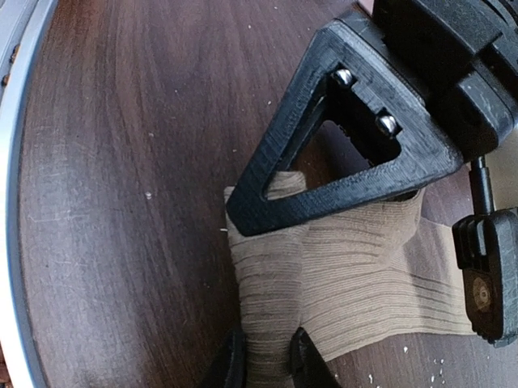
**Question:** What side-to-side motion aligns the claw with the tan-beige ribbed sock located at (367, 274) (meters)?
**Answer:** 0.051 m right.

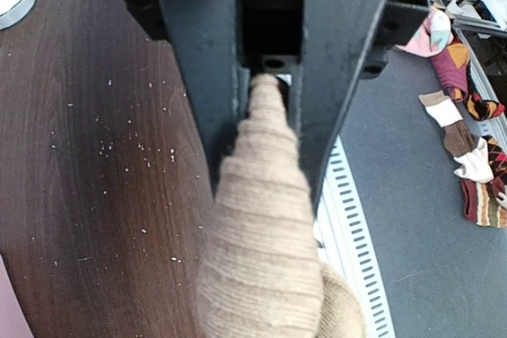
**Question:** What side-to-side motion aligns the claw with the tan-beige ribbed sock located at (260, 290) (meters)?
**Answer:** 0.002 m left.

